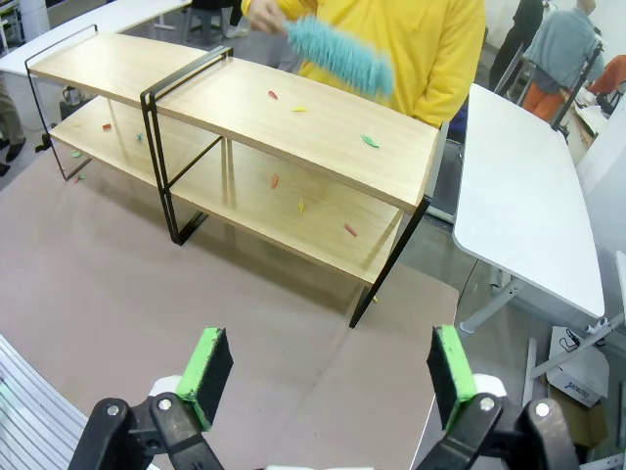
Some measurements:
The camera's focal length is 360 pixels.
> Which lies at the greater depth: the spot at pixel (145, 365) or the spot at pixel (517, 173)?
The spot at pixel (517, 173).
> Along the viewing direction, how far away is the spot at pixel (585, 437) (meters)?
Approx. 1.246 m.
> Pick the farther one: the spot at pixel (395, 198) or the spot at pixel (220, 184).
The spot at pixel (220, 184).
> Of the spot at pixel (552, 162) and the spot at pixel (599, 112), which one is farther from the camera?
The spot at pixel (599, 112).
> How distant is the spot at pixel (395, 198) from the spot at pixel (145, 365) (meters)?
Approx. 0.487 m.
> Work out how far the spot at pixel (517, 173) is from the spot at pixel (552, 162). In meters, please.
Approx. 0.332 m.
